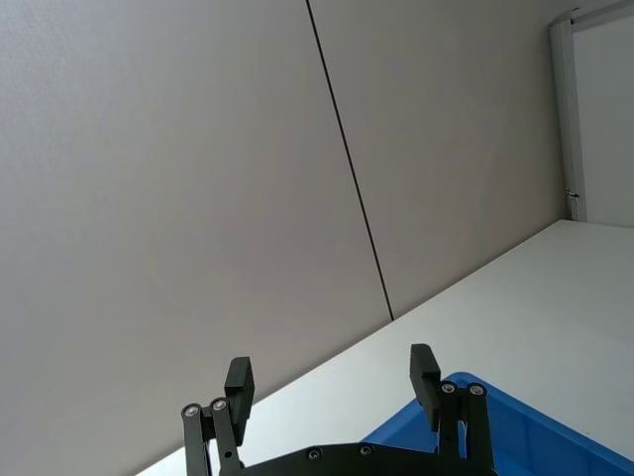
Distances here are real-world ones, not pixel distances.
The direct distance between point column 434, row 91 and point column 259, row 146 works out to 0.294 m.
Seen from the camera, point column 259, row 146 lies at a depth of 0.468 m.
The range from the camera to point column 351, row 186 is 0.538 m.
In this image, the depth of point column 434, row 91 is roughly 0.587 m.
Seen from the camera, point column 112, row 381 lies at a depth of 0.420 m.
